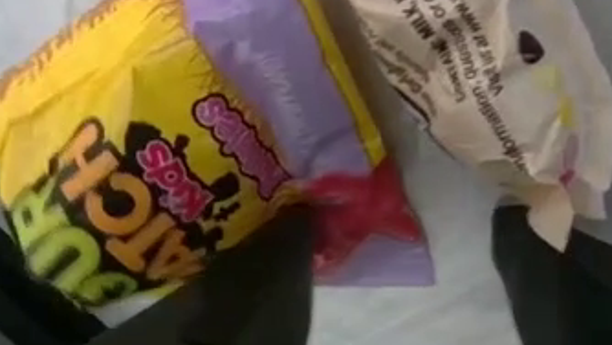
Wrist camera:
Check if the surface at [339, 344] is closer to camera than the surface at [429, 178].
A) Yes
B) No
B) No
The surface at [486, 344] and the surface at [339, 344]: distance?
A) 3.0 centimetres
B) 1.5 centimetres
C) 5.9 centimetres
A) 3.0 centimetres
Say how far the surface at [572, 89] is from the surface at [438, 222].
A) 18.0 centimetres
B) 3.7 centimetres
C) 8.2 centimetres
B) 3.7 centimetres
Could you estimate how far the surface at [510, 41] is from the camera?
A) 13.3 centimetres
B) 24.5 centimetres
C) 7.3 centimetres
C) 7.3 centimetres
